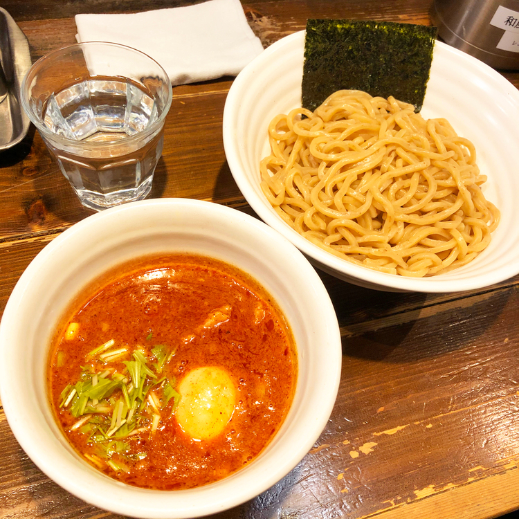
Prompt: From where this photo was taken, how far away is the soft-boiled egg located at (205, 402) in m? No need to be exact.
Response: 0.33

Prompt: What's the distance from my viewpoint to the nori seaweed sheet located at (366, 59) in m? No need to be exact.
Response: 0.44

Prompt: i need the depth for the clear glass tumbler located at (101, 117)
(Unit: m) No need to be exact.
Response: 0.44

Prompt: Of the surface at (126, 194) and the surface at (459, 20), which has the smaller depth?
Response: surface at (126, 194)

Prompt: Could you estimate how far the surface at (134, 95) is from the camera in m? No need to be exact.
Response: 0.44

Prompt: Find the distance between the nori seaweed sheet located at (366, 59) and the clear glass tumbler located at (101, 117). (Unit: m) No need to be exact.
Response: 0.17

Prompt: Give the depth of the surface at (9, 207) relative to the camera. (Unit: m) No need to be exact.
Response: 0.42

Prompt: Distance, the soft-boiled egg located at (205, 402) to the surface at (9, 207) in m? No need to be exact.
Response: 0.18

